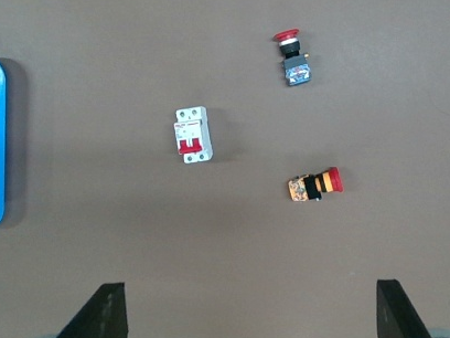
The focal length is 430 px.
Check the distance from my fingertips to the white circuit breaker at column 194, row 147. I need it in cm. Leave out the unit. 43.7
